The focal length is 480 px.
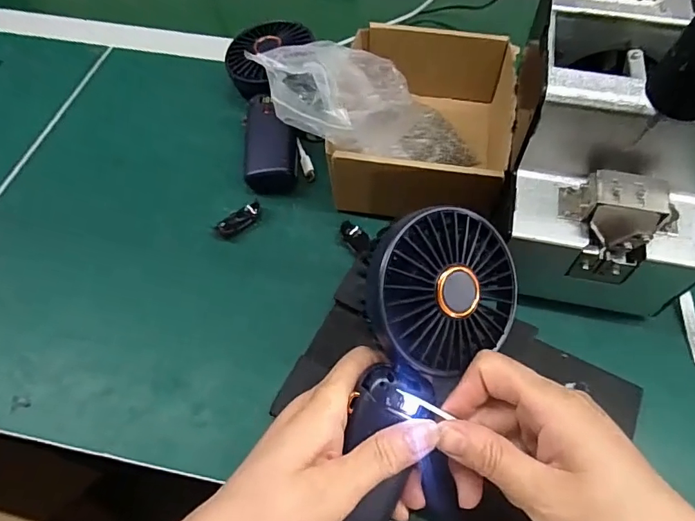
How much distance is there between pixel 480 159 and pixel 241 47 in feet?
0.851

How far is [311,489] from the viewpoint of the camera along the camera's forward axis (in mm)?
204

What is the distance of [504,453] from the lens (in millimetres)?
220

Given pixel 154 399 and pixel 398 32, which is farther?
pixel 398 32

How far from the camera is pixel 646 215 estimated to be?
0.288 m

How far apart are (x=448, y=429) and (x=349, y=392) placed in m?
0.051

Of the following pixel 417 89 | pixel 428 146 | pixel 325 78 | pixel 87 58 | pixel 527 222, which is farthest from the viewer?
pixel 87 58

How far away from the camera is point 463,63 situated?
1.504 ft

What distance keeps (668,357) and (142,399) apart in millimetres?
380

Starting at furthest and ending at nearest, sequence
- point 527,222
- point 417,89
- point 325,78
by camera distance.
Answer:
point 417,89, point 325,78, point 527,222

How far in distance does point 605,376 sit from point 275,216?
11.22 inches

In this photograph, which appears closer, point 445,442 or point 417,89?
point 445,442

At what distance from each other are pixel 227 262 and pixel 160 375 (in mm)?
98

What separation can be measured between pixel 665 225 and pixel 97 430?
0.401 metres

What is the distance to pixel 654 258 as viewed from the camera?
29.5 cm

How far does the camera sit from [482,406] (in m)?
0.245

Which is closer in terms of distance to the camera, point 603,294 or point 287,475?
point 287,475

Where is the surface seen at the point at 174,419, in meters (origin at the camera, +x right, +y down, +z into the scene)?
(-0.117, 0.108, 0.330)

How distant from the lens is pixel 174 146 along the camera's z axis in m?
0.482

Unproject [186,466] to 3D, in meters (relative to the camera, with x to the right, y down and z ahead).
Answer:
(-0.105, 0.135, 0.319)

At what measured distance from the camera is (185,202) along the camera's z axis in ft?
1.423

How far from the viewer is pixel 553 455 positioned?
8.40 inches

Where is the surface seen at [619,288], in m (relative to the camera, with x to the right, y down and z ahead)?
(0.207, 0.021, 0.358)
